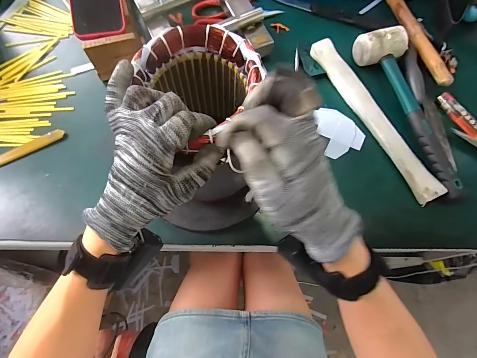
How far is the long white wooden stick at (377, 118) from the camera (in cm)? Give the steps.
Opposite edges: (316, 42), (434, 200)
True size ~ 29.5 cm
Size in the image = sqrt((434 - 316)**2 + (200 - 42)**2) = 197 px
Focal length ~ 290 px
Distance = focal length * true size / size in the image = 290 * 29.5 / 197 = 43.4 cm
